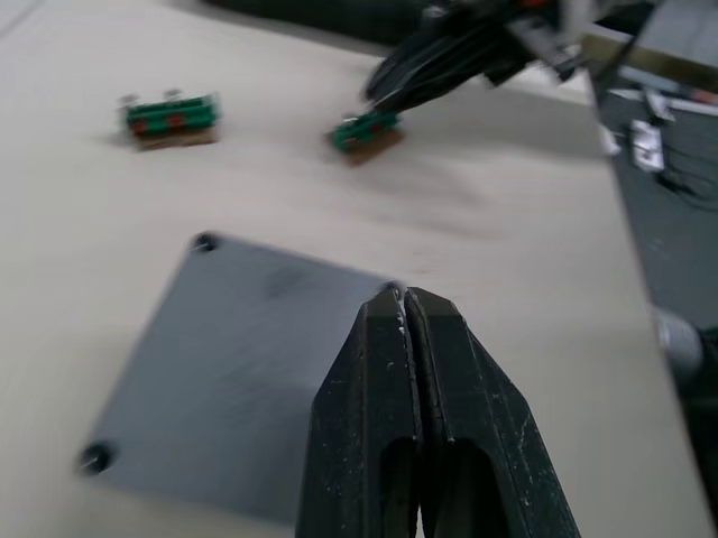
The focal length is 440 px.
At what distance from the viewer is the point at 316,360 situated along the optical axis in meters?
0.12

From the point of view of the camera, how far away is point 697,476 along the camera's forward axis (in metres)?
0.18

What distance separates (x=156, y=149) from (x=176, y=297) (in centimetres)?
13.6

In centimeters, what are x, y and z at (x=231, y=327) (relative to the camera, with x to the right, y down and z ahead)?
(-3.6, 1.7, 12.5)

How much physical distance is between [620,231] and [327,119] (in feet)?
0.62

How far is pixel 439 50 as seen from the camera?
225 millimetres

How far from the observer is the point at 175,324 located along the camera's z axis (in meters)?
0.12

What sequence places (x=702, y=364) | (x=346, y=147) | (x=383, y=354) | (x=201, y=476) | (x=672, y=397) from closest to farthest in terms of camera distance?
(x=383, y=354)
(x=201, y=476)
(x=672, y=397)
(x=346, y=147)
(x=702, y=364)

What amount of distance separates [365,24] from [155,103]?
161 millimetres

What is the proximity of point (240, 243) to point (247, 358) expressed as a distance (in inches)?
1.55

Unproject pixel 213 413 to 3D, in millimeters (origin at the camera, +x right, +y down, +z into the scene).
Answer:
(-37, 37, 112)

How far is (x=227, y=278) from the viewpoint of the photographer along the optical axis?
134 millimetres

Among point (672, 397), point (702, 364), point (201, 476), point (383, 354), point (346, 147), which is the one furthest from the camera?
point (702, 364)

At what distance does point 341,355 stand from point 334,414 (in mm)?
12

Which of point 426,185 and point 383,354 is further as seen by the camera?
point 426,185

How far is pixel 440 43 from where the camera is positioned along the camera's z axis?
0.744 feet

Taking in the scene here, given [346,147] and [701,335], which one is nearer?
[346,147]

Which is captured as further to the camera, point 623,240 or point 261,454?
point 623,240

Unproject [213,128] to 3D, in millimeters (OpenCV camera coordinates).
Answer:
(-81, -78, 245)

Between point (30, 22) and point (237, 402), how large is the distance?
29.8cm

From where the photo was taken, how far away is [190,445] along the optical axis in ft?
0.35

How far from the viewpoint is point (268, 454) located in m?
0.11

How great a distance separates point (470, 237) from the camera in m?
0.23
